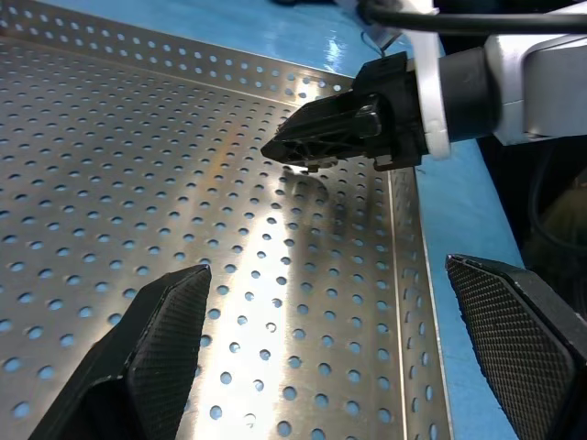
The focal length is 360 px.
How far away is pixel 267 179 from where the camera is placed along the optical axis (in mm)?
252

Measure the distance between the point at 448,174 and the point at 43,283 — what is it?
305 millimetres

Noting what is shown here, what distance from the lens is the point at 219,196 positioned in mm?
233

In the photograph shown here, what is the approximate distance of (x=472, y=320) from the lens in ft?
0.30

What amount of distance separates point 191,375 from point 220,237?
0.13 m

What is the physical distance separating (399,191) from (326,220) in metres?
0.06

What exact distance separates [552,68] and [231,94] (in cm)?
23.5

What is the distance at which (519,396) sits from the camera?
7.2 centimetres

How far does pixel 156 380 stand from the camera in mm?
68

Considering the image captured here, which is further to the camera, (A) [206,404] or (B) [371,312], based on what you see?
(B) [371,312]

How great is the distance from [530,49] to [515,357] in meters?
0.14

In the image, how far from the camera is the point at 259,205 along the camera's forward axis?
0.775ft

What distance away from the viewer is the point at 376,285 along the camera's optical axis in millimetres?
211

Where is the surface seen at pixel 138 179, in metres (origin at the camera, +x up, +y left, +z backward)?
(0.029, 0.100, -0.229)

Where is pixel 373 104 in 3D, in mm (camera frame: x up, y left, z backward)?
(63, -42, -188)

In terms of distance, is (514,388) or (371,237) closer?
(514,388)

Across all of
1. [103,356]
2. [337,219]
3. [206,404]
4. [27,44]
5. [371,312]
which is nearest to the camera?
[103,356]

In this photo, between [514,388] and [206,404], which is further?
[206,404]

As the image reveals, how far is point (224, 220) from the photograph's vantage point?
8.74 inches

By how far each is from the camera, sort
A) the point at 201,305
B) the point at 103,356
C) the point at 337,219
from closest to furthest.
the point at 103,356, the point at 201,305, the point at 337,219

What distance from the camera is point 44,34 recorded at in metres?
0.29

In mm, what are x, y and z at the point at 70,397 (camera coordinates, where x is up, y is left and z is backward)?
(-29, 37, -59)

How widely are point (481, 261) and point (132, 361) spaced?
83 mm
